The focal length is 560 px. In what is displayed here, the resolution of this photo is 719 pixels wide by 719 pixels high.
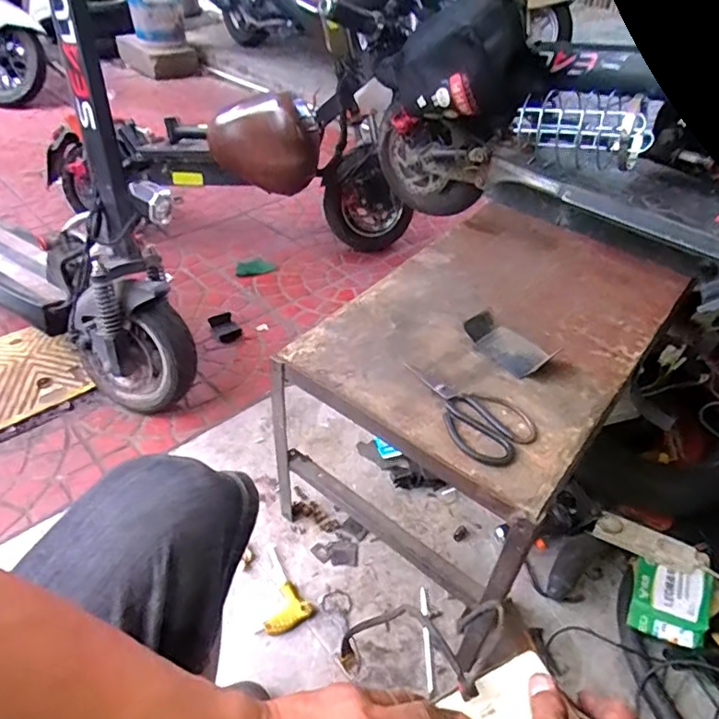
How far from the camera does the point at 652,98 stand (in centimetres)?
80.5

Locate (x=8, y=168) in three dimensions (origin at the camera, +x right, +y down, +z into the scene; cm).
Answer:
(-133.3, -72.7, 212.7)

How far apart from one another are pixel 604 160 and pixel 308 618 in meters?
0.822

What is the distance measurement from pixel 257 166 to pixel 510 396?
38.55 inches

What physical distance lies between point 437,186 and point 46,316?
2.533ft

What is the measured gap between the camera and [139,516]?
41.0 cm

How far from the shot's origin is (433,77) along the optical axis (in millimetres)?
866

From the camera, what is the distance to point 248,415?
107.0 centimetres

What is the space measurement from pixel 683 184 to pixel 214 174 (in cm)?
107.5

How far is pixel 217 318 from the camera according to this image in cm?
129.7

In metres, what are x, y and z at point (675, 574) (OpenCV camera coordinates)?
(0.475, 0.324, 0.842)

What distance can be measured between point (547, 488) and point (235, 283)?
1051mm

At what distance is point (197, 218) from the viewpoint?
5.848 feet

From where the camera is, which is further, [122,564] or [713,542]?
[713,542]

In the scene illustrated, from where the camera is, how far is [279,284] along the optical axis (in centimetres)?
142.2

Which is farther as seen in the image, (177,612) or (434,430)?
(434,430)

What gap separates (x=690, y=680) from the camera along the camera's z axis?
79.5cm

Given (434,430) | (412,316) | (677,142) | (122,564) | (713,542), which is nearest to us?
(122,564)

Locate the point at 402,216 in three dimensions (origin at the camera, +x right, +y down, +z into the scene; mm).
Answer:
(117, -392, 1530)

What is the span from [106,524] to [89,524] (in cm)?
1.3

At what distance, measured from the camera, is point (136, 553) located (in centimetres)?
40.1

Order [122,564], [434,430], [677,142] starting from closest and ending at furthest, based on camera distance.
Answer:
[122,564] → [434,430] → [677,142]

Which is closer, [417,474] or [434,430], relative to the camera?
[434,430]
